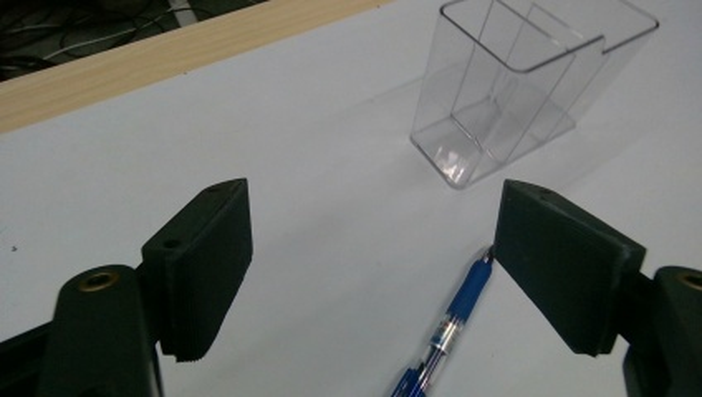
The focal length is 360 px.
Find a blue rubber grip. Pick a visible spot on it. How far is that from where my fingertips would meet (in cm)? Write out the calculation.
Where the fingertips would meet: at (381, 222), depth ≈ 11.4 cm
Blue rubber grip: at (461, 306), depth ≈ 20.3 cm
Ahead = object depth − fingertip depth = 20.3 − 11.4 = 8.9 cm
Right of the fingertips ≈ 5.3 cm
Down from the fingertips ≈ 5.4 cm
Total distance = √(ahead² + right² + down²) = √(8.9² + 5.3² + 5.4²) = 11.7 cm
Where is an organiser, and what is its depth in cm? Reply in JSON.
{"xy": [527, 57], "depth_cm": 23.2}
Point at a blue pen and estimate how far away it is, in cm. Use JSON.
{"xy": [418, 379], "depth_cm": 18.4}
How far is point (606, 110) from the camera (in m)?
0.29
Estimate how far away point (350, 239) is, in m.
0.23
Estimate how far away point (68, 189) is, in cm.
24.8
